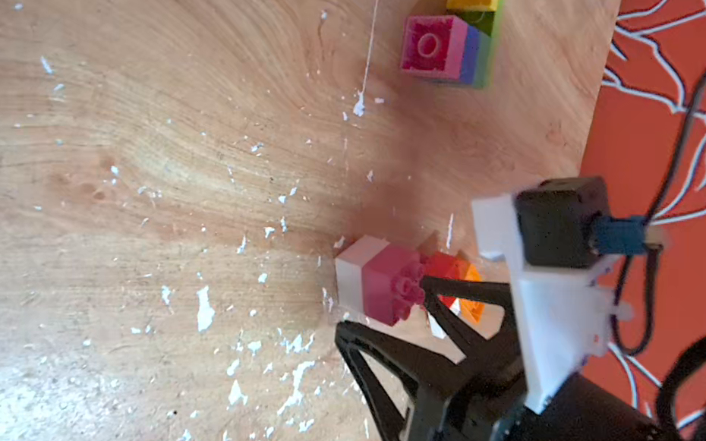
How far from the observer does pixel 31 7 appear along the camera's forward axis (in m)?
0.141

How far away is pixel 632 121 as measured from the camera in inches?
31.82

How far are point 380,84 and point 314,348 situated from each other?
15.3cm

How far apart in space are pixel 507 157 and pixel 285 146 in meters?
0.318

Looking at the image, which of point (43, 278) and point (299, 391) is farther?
point (299, 391)

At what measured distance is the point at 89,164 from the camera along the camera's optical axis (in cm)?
16.8

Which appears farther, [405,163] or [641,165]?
[641,165]

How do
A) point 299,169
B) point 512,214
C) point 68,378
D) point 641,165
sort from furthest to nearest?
point 641,165 → point 299,169 → point 512,214 → point 68,378

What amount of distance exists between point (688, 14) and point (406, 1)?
0.659 meters

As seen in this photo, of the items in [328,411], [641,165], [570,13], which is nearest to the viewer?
[328,411]

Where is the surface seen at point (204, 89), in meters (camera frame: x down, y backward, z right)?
(-0.051, -0.202, -0.062)

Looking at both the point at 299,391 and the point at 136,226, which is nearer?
the point at 136,226

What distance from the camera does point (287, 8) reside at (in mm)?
232

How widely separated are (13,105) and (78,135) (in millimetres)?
23

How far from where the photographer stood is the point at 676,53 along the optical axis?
2.590 feet

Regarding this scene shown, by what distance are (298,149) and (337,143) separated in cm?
3.2

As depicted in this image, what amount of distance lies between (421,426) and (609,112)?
0.702m

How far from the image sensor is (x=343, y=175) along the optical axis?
0.973 feet

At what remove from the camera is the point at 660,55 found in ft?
2.622

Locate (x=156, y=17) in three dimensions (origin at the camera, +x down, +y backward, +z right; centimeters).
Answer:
(-7.1, -17.7, -7.3)

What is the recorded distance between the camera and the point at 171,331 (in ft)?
0.704

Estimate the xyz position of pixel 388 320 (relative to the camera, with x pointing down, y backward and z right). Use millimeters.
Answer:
(52, -301, 17)

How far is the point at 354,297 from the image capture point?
310mm
